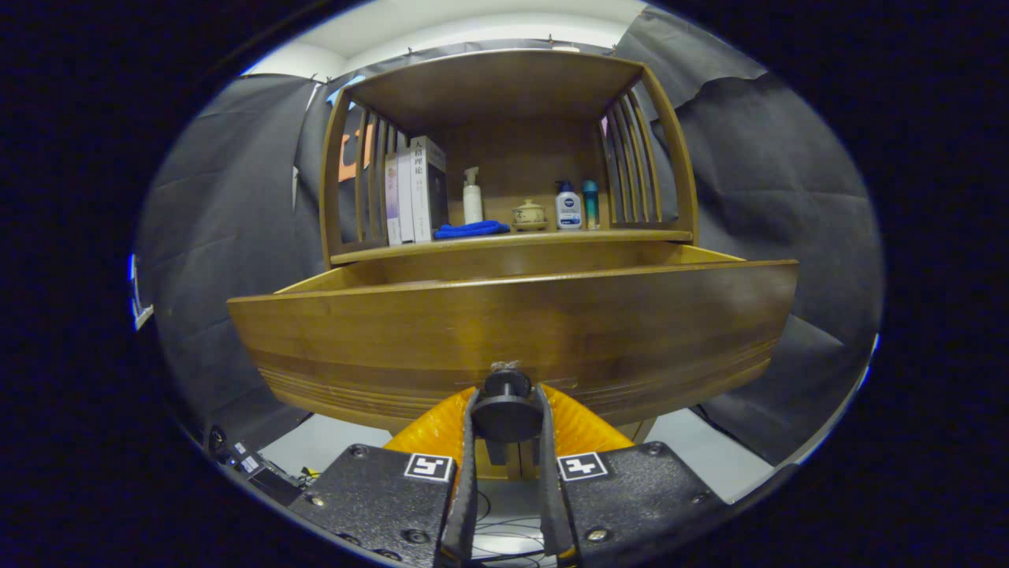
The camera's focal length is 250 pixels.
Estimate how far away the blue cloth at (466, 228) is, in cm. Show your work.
True size ≈ 14.8 cm
Opposite edges: (435, 232), (506, 225)
Size in the image = √((506 - 435)² + (232 - 225)²) = 71 px
Depth = focal length · true size / size in the image = 250 · 14.8 / 71 = 52.1 cm
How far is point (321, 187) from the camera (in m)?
0.274
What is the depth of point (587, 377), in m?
0.142
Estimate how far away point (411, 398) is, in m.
0.146
